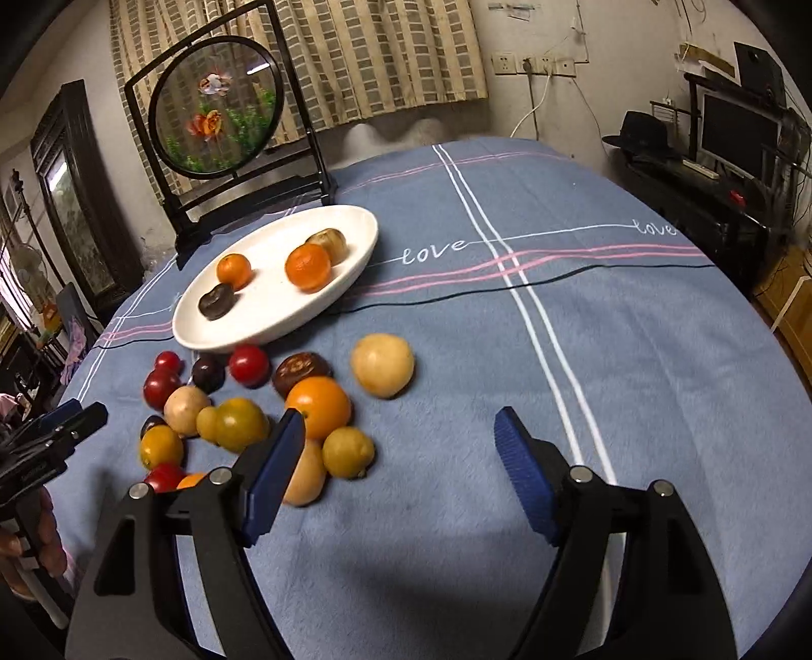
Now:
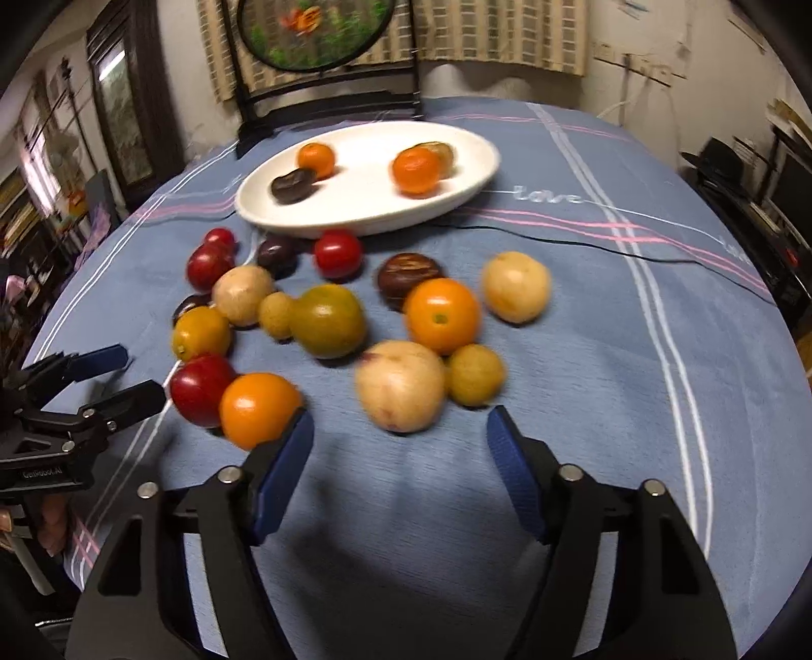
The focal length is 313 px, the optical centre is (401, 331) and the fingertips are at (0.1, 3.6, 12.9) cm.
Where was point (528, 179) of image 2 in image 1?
[418, 238]
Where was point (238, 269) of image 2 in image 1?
[179, 390]
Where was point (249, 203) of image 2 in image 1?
[181, 329]
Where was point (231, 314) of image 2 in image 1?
[179, 429]
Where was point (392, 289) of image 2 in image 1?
[283, 390]
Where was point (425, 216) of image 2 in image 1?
[316, 310]
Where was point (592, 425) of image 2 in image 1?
[465, 477]
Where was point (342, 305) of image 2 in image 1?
[241, 415]
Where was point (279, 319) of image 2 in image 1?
[208, 431]
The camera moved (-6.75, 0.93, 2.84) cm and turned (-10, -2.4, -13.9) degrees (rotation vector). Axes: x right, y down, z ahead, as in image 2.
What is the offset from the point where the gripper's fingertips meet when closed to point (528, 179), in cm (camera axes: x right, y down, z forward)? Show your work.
Match in image 1: (418, 238)
Lens distortion: too large to triangulate
Depth ≈ 26.9 cm
Right of the camera ≈ 12.7 cm
Down from the camera ≈ -15.2 cm
Offset = (right, down, depth) - fingertips = (12.7, -15.2, 26.9) - (0.1, 3.6, 12.9) = (12.6, -18.8, 14.0) cm
Between the fingers? no
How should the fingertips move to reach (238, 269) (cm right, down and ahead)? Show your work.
Match in image 1: (179, 390)
Lens distortion: too large to triangulate
Depth ≈ 18.0 cm
Right of the camera ≈ -10.6 cm
Down from the camera ≈ -4.1 cm
Offset = (right, down, depth) - fingertips = (-10.6, -4.1, 18.0) - (0.1, 3.6, 12.9) = (-10.7, -7.7, 5.1) cm
Between the fingers? no
